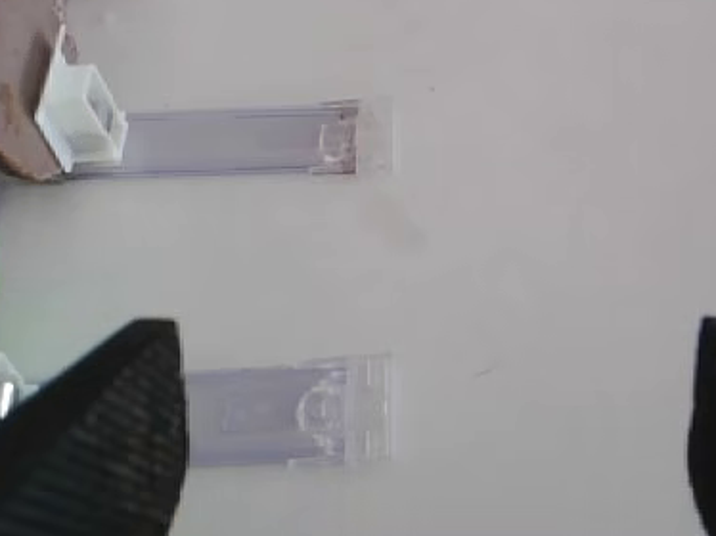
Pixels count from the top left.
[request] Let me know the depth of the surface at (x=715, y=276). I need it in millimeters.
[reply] about 334 millimeters
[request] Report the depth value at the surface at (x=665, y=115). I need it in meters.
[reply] about 0.375 meters
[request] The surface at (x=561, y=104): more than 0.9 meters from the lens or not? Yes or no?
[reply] no
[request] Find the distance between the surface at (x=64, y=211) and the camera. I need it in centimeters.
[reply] about 36.3 centimeters
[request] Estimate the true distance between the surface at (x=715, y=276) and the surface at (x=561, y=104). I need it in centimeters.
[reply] about 9.7 centimeters
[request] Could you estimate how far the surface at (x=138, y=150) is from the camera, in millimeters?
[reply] about 377 millimeters
